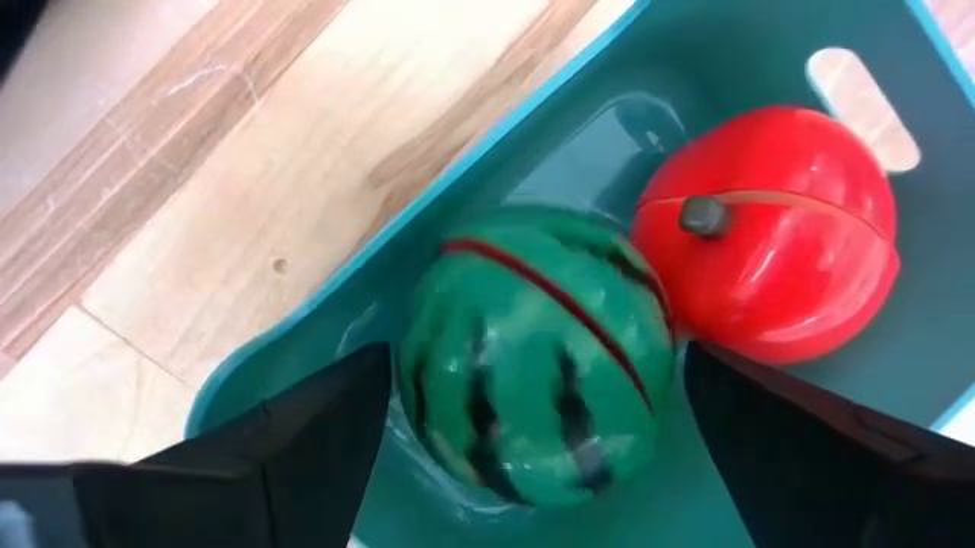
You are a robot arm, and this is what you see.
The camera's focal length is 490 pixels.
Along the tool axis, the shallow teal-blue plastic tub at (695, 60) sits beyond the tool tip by 0.039 m.
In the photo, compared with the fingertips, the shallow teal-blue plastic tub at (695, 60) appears higher.
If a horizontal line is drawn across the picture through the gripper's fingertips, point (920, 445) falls below it.
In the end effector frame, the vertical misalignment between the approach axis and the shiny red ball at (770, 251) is 0.026 m up.
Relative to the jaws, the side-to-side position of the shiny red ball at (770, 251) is 0.046 m right.
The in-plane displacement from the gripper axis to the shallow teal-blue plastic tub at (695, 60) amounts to 0.042 m right and 0.063 m up.
